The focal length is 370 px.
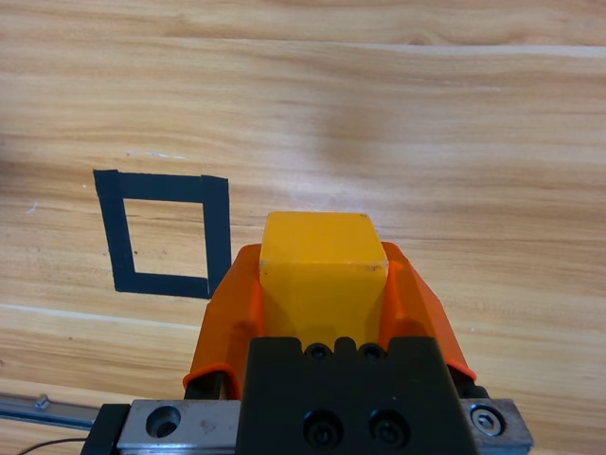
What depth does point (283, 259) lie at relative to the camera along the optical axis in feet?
0.373

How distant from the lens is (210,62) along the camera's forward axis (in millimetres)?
230

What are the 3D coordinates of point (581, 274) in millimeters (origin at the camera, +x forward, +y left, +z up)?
(254, -193, -27)

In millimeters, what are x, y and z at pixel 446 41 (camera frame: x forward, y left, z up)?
(210, -82, 111)

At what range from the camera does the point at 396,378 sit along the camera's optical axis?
7.1 centimetres

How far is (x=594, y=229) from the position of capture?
241 millimetres

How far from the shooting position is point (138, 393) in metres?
0.354

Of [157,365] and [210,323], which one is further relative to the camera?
[157,365]

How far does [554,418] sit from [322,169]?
28.3 cm

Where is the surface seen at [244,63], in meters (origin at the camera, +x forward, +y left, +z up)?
(0.228, 0.036, 0.106)

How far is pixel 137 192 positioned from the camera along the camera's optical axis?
272 mm

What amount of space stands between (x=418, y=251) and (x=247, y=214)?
0.124 meters

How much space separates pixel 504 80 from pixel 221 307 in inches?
8.25

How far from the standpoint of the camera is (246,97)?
236 mm

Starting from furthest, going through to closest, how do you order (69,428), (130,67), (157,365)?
(69,428), (157,365), (130,67)

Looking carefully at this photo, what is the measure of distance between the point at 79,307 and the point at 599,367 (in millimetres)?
427

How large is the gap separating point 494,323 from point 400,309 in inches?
8.51

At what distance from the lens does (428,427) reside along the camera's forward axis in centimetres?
6.3

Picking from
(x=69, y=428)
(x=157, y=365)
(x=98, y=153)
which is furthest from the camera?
(x=69, y=428)

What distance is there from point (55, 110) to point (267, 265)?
9.29 inches

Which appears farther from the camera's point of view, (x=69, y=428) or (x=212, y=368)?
(x=69, y=428)

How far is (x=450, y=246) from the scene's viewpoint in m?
0.258
